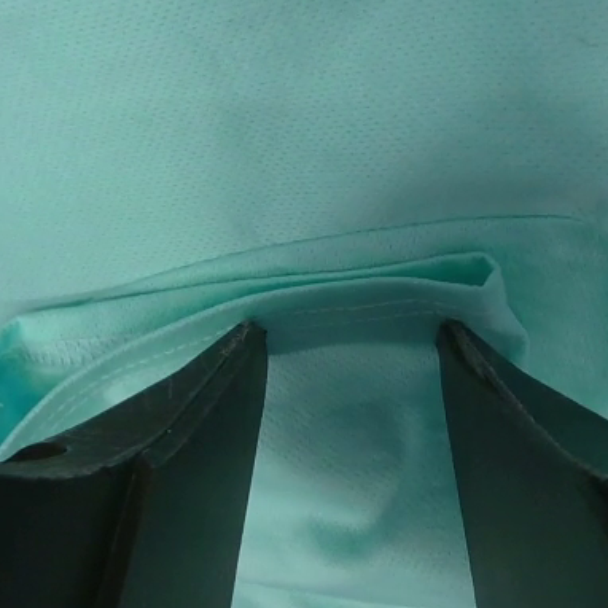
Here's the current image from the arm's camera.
In 3D, how far are the fingertips from the cloth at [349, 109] in centimetres? Tell me briefly.
=> Distance is 5 centimeters.
